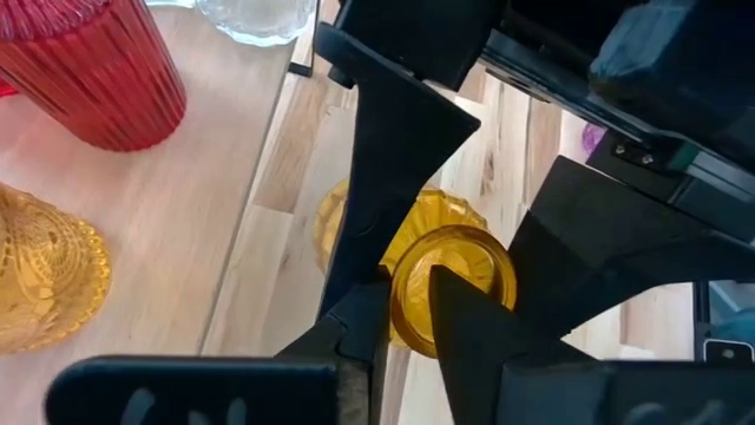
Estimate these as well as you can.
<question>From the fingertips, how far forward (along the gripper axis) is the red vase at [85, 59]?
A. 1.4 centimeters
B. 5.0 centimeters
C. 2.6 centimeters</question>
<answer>B</answer>
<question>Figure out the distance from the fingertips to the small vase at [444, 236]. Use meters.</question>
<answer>0.016 meters</answer>
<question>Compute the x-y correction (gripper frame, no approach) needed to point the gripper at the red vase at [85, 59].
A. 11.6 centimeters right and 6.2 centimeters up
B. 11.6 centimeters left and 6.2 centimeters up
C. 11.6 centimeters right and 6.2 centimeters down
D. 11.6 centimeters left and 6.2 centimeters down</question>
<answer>B</answer>
